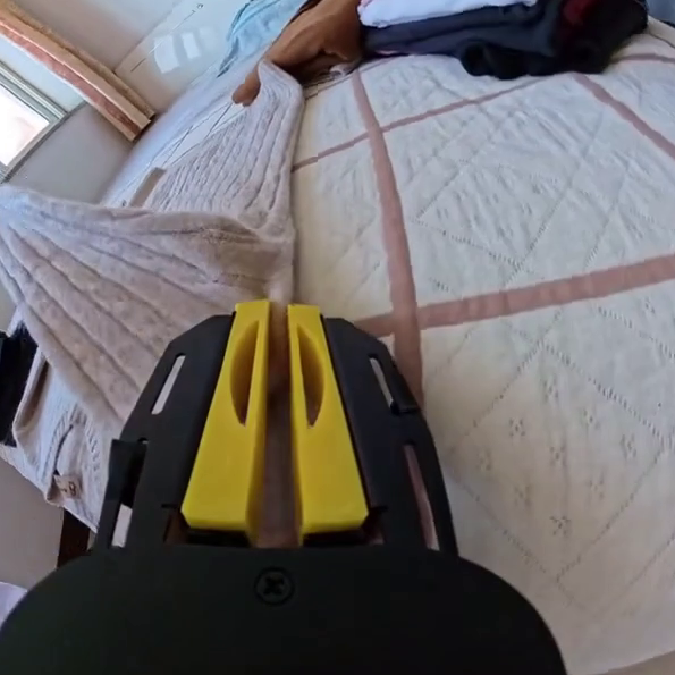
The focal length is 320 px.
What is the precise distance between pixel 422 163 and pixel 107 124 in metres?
2.501

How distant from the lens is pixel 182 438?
68mm

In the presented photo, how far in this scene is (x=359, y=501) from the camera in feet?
0.209

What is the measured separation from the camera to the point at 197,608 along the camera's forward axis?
0.037m

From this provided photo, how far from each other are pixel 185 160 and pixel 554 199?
26.45 inches

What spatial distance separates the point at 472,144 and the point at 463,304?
0.137m

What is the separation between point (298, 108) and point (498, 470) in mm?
475

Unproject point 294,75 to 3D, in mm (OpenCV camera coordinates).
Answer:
(-54, -443, 435)

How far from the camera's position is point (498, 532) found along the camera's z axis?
0.105m

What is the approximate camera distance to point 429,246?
17.7cm

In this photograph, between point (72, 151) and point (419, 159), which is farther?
point (72, 151)

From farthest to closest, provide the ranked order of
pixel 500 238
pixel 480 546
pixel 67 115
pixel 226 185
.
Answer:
pixel 67 115, pixel 226 185, pixel 500 238, pixel 480 546

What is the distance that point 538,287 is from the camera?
136mm

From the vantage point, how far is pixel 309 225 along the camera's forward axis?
24.3cm

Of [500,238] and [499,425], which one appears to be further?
[500,238]

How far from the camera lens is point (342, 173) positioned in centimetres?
25.9

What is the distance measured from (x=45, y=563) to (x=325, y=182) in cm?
208.1

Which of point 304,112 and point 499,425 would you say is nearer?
point 499,425

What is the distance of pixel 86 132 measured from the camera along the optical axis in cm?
142.1

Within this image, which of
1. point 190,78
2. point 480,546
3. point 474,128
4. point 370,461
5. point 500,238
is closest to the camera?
point 370,461

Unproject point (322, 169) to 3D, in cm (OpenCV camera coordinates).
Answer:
(-1.0, -15.7, 27.9)

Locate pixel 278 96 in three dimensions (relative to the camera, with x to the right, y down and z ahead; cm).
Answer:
(-8.0, -39.2, 43.1)

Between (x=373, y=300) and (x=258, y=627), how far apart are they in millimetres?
161
